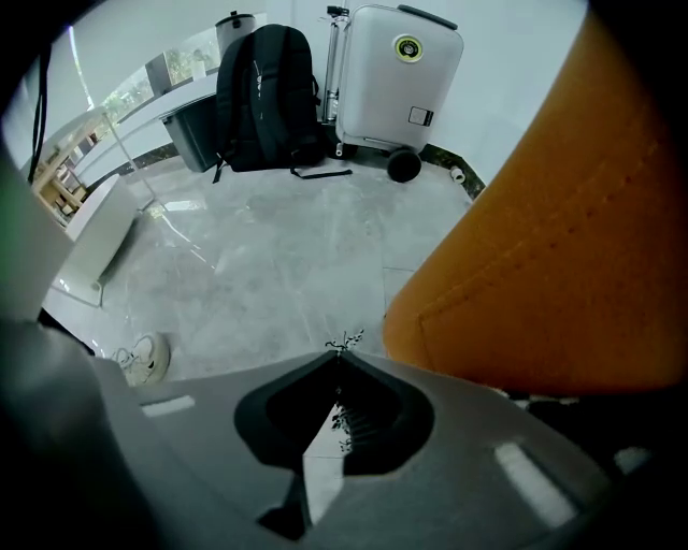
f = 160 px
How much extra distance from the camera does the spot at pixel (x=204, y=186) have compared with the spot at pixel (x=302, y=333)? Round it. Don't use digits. Seven inches.
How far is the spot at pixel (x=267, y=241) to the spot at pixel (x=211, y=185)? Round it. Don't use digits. Seventeen inches.
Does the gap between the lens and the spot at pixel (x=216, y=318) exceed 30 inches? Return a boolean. False
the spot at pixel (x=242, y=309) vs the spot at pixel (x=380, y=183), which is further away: The spot at pixel (x=380, y=183).
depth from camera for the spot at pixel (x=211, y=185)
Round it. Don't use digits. Twenty inches.
